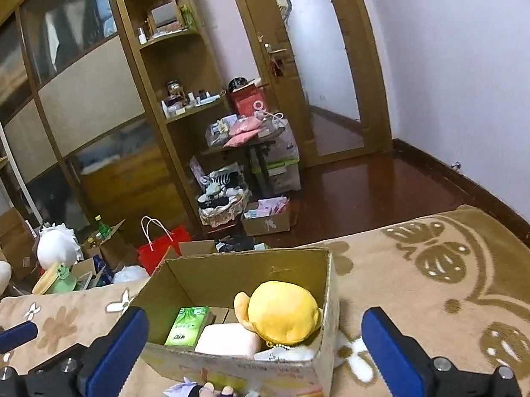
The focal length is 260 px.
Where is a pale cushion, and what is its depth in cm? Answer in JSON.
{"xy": [229, 339], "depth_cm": 29.2}
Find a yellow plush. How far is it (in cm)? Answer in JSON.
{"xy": [281, 312], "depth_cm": 28.9}
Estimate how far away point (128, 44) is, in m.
0.933
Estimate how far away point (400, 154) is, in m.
1.825
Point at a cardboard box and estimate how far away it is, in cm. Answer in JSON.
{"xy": [184, 281], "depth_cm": 39.3}
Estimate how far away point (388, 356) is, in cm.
8.0
